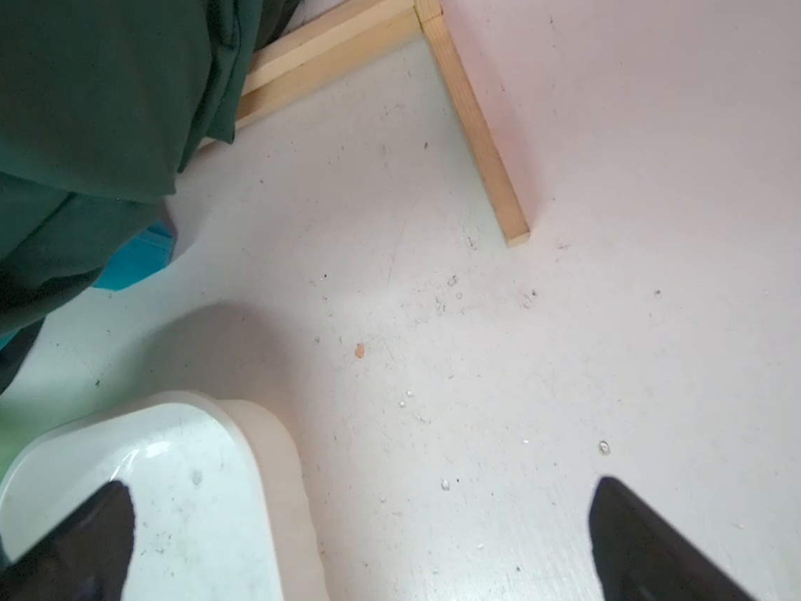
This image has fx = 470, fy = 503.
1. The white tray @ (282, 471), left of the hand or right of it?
Left
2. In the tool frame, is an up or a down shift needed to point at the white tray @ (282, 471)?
Down
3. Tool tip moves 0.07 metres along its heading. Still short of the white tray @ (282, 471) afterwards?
Yes
